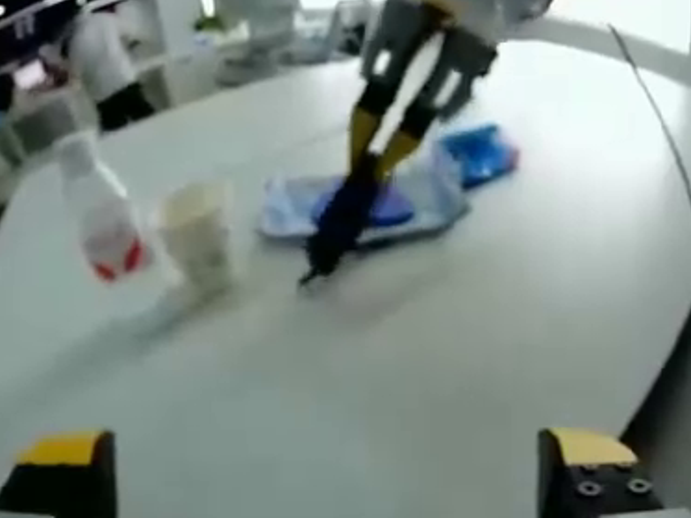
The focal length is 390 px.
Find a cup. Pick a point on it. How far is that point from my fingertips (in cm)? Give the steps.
Where the fingertips would meet: pixel (314, 424), depth ~ 12.4 cm
Cup: pixel (191, 215), depth ~ 30.4 cm
Ahead = object depth - fingertip depth = 30.4 - 12.4 = 18.0 cm
Right of the fingertips ~ -10.3 cm
Down from the fingertips ~ -9.7 cm
Distance = sqrt(ahead**2 + right**2 + down**2) = sqrt(18.0**2 + (-10.3)**2 + (-9.7)**2) = 22.9 cm
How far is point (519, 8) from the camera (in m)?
0.16
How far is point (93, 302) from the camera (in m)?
0.37
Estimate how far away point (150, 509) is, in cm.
19.8
